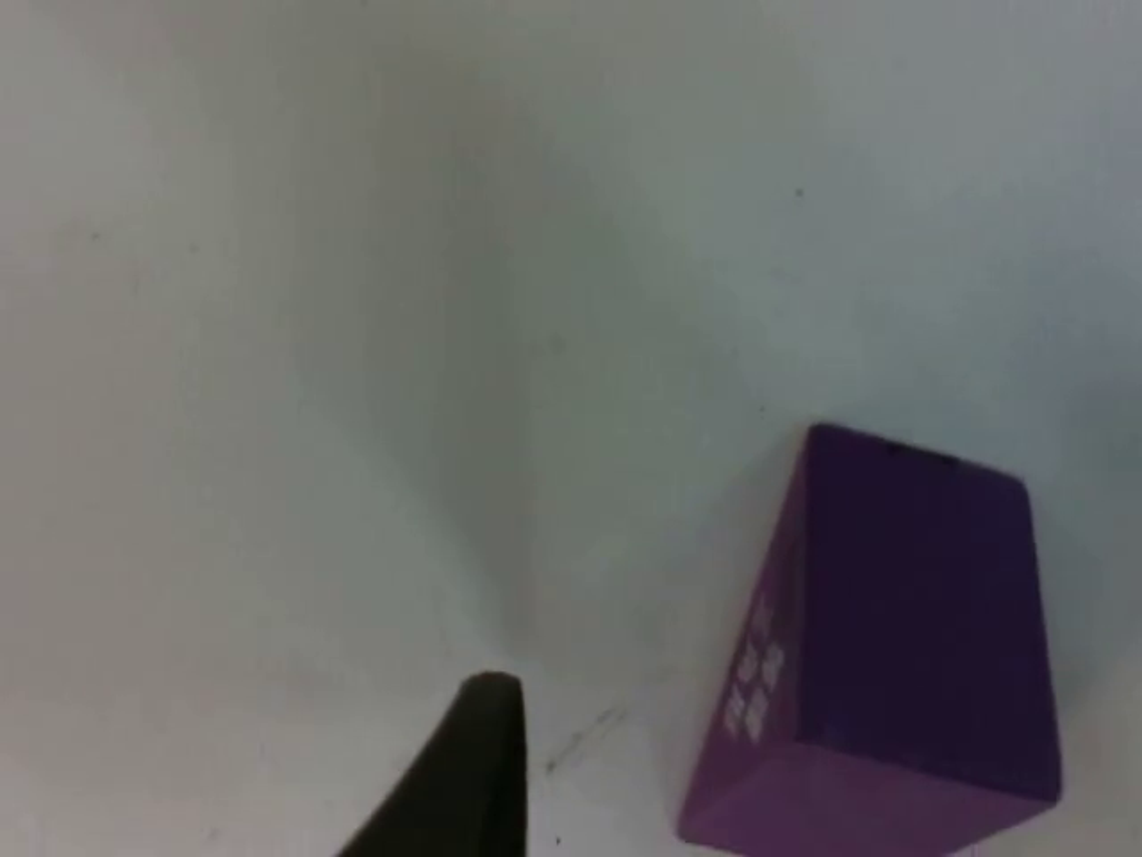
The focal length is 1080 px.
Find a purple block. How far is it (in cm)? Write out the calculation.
Pixel: (885, 727)
Edge pixels: (746, 624), (1056, 725)
Span in pixels = √((1056 − 746)² + (725 − 624)²) = 326 px
Actual span ≈ 3.8 cm
Depth = focal length × actual span ÷ span in pixels = 1080 × 3.8 ÷ 326 = 12.6 cm
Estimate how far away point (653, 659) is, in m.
0.148
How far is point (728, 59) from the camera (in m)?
0.134
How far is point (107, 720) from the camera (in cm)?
14.7
